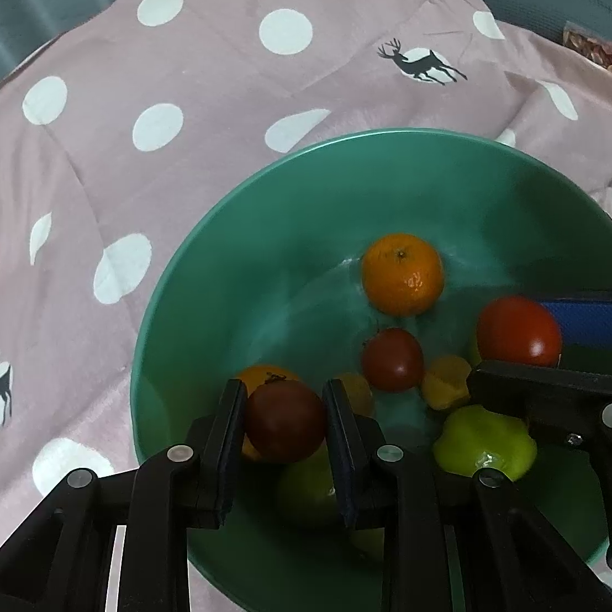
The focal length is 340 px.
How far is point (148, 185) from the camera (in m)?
0.313
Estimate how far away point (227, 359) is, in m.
0.170
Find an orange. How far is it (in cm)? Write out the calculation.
Pixel: (404, 281)
Endpoints: (397, 233), (408, 315)
Size in pixels = √((408 - 397)² + (315 - 233)²) = 83 px
Physical size ≈ 4.1 cm
Depth = focal length · physical size / size in pixels = 340 · 4.1 / 83 = 16.8 cm
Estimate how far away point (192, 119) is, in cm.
34.4
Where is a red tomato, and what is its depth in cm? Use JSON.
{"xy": [514, 328], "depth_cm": 8.2}
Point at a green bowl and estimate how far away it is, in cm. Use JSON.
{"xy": [262, 284], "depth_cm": 18.1}
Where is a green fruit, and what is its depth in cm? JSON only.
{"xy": [477, 438], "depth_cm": 11.1}
